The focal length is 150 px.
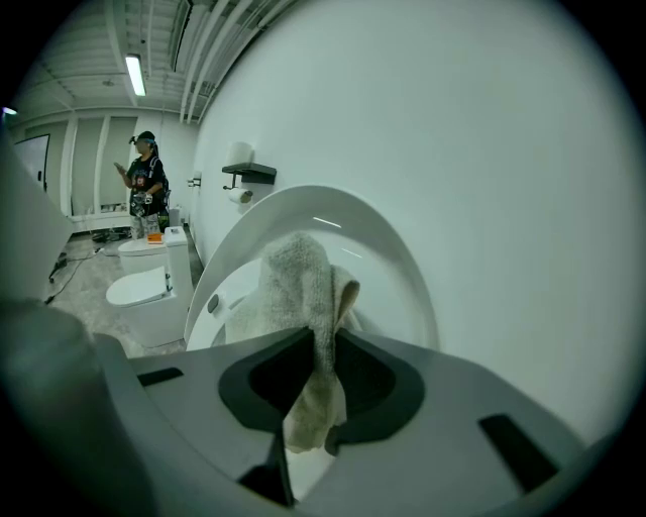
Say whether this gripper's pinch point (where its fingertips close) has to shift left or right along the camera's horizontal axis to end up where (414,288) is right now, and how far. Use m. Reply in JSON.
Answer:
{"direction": "right", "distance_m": 0.073}

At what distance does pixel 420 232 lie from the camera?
8.16 inches

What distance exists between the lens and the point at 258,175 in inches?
17.80

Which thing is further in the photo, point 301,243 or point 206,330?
point 206,330

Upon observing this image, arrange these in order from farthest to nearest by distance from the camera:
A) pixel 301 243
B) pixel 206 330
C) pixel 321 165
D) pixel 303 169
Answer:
1. pixel 303 169
2. pixel 321 165
3. pixel 206 330
4. pixel 301 243

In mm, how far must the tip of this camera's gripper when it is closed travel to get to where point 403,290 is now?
75

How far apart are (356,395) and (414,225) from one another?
0.739 feet

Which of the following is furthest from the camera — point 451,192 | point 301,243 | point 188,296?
point 188,296

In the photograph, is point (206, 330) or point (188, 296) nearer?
point (206, 330)

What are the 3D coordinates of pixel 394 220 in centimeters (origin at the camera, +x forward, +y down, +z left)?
(23.0, -5.7, -11.2)

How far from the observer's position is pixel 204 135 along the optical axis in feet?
4.608

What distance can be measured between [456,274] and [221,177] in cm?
116.7

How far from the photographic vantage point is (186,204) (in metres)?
2.285

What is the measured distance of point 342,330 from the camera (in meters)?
0.098

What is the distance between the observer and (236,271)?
0.190 meters

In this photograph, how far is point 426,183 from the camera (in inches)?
7.50

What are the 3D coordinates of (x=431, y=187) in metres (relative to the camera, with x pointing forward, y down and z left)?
(0.187, -0.102, -0.159)

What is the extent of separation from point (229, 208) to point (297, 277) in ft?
2.655

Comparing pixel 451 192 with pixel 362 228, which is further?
pixel 451 192

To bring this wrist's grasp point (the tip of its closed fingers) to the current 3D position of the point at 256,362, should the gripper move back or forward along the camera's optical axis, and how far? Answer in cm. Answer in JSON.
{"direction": "back", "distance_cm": 4.9}

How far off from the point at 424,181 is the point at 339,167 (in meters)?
0.163

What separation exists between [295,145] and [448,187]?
0.372 metres

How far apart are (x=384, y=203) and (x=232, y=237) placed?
0.241 meters

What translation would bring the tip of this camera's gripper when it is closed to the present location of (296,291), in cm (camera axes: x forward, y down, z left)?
(0.1, -2.8, 1.4)

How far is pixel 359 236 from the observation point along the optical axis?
0.440 ft

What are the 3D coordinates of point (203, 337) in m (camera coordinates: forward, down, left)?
(0.199, 0.138, 0.206)

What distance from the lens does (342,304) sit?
0.341 feet
